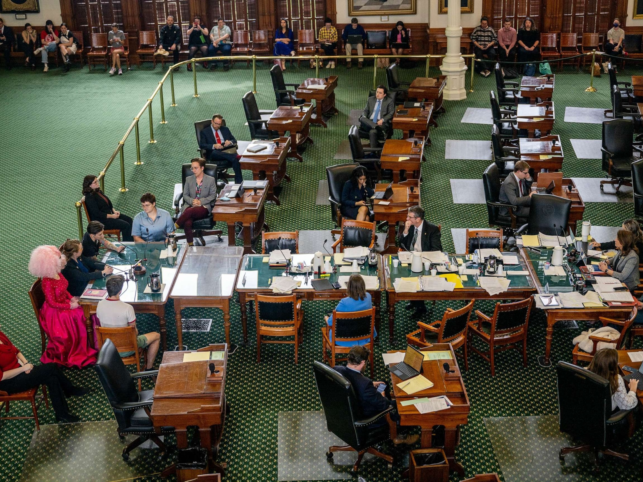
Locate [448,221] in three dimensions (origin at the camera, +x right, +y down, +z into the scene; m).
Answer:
(1.70, -0.26, 10.29)

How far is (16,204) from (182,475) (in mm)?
6604

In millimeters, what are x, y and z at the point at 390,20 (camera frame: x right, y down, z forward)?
(1644, -5285, 18419)

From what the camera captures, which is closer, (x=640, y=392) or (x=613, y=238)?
(x=640, y=392)

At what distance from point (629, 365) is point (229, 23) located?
585 inches

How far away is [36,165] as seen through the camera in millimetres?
12603

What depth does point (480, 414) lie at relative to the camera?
6753 mm

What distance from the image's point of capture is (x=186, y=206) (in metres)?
9.80

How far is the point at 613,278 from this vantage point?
752cm

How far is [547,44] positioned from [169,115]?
30.0ft

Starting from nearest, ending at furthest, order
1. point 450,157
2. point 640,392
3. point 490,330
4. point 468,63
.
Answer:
point 640,392
point 490,330
point 450,157
point 468,63

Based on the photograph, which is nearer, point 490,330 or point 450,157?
point 490,330

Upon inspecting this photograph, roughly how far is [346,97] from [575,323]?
8808 millimetres

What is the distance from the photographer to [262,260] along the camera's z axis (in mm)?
8000

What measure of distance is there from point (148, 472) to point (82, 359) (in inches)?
61.3

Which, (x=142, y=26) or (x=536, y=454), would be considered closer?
(x=536, y=454)

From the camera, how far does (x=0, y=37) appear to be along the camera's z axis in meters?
18.3

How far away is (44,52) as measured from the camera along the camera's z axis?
59.6ft

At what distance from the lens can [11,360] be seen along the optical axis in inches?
254

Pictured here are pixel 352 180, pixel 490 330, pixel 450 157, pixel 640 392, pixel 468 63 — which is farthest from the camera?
pixel 468 63

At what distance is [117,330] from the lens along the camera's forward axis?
6.74 meters

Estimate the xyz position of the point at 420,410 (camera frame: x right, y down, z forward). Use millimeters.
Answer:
(751, 1282, 5800)

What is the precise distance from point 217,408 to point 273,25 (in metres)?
14.5
